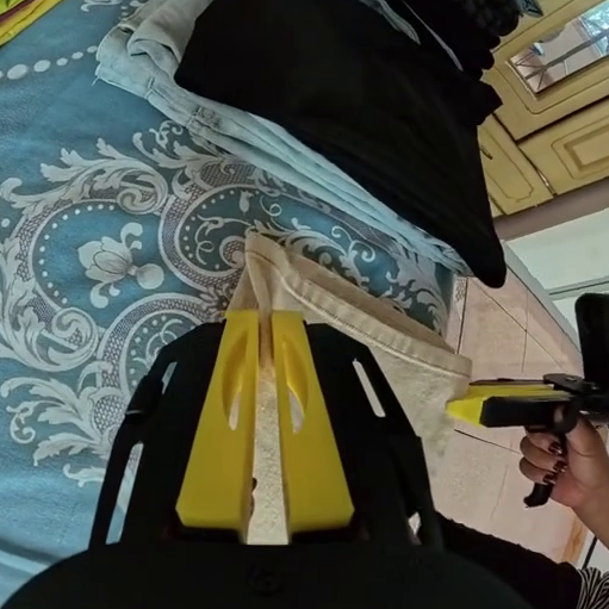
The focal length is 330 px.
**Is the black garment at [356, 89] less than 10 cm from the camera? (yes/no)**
No

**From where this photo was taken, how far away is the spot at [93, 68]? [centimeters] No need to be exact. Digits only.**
28

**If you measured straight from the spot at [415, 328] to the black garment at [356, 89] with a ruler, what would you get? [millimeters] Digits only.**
291

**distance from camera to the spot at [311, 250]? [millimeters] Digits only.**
371

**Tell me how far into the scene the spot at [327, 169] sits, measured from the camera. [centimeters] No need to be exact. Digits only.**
36

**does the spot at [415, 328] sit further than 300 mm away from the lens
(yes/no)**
Yes

